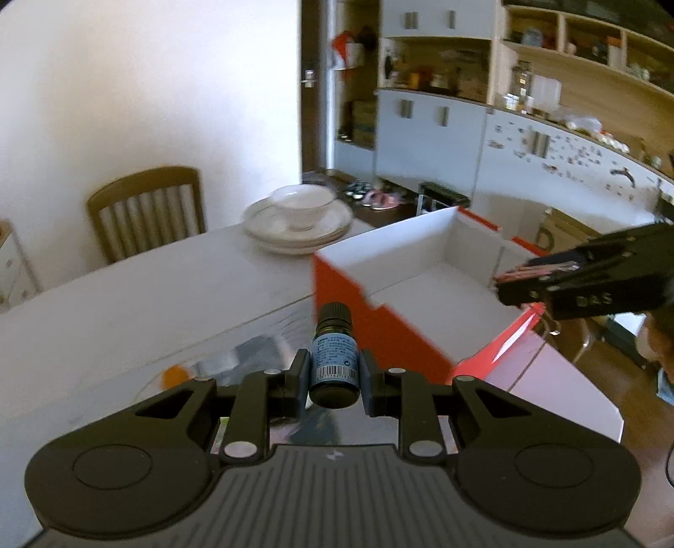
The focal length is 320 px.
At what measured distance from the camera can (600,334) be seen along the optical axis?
1.348m

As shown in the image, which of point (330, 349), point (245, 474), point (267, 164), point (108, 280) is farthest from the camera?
point (267, 164)

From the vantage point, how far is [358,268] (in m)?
0.413

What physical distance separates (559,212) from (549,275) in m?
1.770

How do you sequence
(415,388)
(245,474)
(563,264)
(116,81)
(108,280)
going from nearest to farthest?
1. (245,474)
2. (415,388)
3. (563,264)
4. (108,280)
5. (116,81)

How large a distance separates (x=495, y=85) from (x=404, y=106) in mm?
788

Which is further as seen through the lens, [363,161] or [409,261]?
[363,161]

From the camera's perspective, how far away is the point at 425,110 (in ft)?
6.586

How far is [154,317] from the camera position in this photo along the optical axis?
40.2 centimetres

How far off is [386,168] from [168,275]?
2401 mm

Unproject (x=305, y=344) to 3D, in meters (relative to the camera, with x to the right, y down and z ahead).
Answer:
(-0.034, 0.074, 0.378)

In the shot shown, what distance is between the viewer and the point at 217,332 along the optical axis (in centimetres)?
38.7

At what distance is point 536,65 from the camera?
140.6cm

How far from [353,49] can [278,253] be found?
2845mm

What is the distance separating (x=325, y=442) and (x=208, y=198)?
117.4cm

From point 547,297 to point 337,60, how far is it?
3.090 metres

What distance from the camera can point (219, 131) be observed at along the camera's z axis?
3.549 feet

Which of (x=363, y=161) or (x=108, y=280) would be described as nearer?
(x=108, y=280)

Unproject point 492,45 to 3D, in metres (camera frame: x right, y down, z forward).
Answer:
(0.991, -1.477, 1.367)

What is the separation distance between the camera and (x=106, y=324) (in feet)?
1.256

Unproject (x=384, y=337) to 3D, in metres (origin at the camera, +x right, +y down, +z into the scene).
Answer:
(0.051, 0.055, 0.308)

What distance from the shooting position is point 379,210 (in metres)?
2.525

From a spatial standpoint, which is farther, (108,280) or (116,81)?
(116,81)
